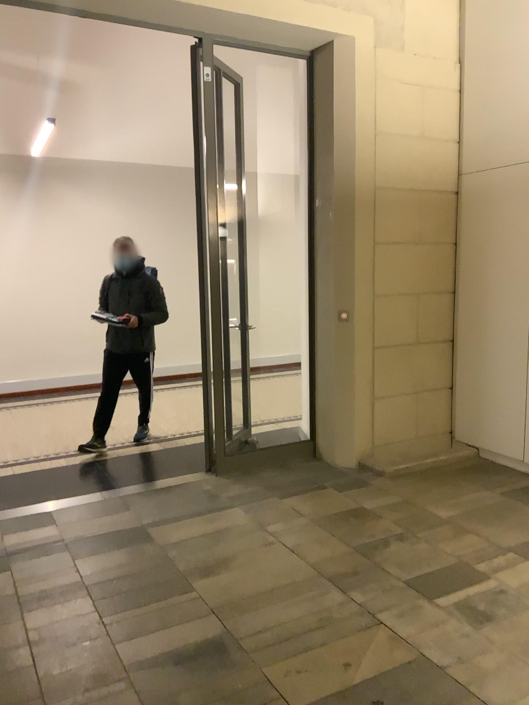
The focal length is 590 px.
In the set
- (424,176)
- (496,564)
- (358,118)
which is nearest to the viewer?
(496,564)

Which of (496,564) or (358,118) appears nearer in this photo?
(496,564)

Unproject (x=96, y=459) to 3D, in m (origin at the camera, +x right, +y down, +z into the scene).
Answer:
(-1.33, 0.92, 4.67)

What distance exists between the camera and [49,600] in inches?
108

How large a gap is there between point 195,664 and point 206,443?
218cm

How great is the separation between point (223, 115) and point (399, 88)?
4.53 feet

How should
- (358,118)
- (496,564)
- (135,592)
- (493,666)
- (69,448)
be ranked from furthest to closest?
(69,448) > (358,118) > (496,564) > (135,592) > (493,666)

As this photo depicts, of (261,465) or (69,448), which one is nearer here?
(261,465)

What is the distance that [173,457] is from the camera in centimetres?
473

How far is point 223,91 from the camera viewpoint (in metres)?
4.66

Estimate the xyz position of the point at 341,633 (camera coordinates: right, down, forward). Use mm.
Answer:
(328, 1211, 2461)

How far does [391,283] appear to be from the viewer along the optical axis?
4516mm

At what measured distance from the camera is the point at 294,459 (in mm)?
4676

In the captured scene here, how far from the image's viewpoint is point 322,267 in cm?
449

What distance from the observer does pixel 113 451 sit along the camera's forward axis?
480 cm

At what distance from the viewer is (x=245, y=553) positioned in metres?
3.18

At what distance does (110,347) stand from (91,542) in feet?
6.17

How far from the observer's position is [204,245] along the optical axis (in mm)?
4219

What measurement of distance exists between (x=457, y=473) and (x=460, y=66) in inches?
123

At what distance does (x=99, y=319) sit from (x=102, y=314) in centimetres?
6

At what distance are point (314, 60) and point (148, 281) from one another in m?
2.15

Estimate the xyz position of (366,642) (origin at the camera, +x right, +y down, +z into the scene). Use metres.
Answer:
(0.42, 1.22, 2.40)

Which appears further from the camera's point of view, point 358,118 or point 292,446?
point 292,446
